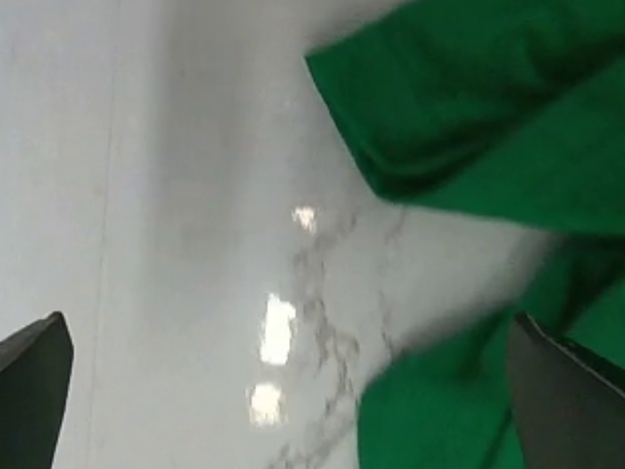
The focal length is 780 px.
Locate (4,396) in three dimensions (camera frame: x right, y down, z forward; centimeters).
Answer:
(-4.6, 2.4, 11.6)

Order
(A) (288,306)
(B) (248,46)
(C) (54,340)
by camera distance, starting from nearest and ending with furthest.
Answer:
(C) (54,340) → (B) (248,46) → (A) (288,306)

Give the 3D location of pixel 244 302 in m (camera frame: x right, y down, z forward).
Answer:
(-0.020, 0.020, 0.225)

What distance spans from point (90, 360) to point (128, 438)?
29 mm

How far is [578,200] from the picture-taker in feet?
0.698

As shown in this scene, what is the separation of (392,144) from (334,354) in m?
0.067

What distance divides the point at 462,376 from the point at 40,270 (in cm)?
12.1

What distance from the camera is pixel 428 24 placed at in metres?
0.202

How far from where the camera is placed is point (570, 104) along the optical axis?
0.205m

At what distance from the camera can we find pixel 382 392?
0.234 meters

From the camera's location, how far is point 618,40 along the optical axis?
0.693ft

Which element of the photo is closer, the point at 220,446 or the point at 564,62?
the point at 564,62

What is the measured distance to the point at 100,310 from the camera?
8.65 inches

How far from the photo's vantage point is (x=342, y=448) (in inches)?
9.74

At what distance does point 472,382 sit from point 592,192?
0.061m

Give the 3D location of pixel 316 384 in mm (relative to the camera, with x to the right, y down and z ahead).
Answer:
(1, 45, 238)

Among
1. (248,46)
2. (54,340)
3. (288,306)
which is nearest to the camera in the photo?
(54,340)

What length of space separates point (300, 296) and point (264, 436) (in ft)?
0.158

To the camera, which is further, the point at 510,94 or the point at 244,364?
the point at 244,364

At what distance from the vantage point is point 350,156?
0.215m

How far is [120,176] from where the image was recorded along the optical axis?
0.681ft

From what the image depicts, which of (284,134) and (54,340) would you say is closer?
(54,340)

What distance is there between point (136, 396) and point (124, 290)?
0.034 meters
